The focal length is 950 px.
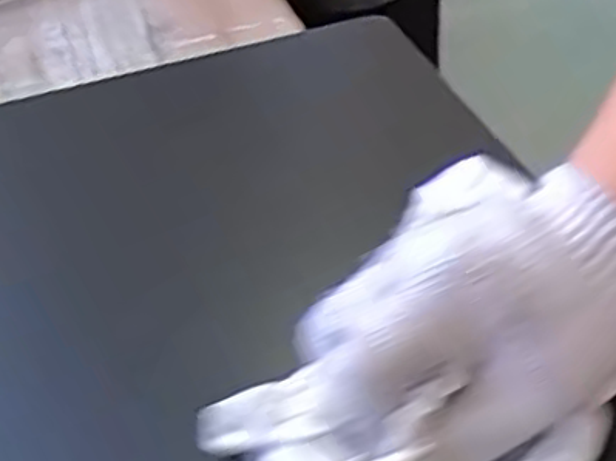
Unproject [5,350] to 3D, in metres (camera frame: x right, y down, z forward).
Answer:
(-0.241, 0.097, 0.779)

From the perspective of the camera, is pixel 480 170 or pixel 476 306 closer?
pixel 476 306

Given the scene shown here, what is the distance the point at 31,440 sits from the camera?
811 millimetres

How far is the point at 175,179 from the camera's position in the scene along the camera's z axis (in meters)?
0.729

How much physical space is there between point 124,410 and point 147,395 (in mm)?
24

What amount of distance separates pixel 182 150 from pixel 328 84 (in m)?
0.118

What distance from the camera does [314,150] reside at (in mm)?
744

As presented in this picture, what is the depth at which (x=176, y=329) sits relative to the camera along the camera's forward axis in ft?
2.612

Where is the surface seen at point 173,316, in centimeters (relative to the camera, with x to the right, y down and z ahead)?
(-10.9, 7.1, 79.1)

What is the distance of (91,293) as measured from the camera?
0.767 meters

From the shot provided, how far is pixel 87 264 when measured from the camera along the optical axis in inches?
29.62

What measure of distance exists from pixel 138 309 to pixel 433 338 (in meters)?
0.503

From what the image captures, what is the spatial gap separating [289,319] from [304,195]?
11.6 cm

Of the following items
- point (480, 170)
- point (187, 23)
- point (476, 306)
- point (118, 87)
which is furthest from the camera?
point (187, 23)

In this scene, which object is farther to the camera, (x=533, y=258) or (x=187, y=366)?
(x=187, y=366)

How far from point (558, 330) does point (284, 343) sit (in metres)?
0.525

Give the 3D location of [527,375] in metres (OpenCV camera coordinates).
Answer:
(0.072, 0.047, 0.306)

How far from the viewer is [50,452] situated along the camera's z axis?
81.6cm

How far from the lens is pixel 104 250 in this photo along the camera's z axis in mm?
748

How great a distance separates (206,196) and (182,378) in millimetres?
170

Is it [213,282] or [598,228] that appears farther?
[213,282]

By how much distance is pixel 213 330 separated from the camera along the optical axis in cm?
80.3

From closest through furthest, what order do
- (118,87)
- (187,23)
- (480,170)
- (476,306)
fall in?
1. (476,306)
2. (480,170)
3. (118,87)
4. (187,23)
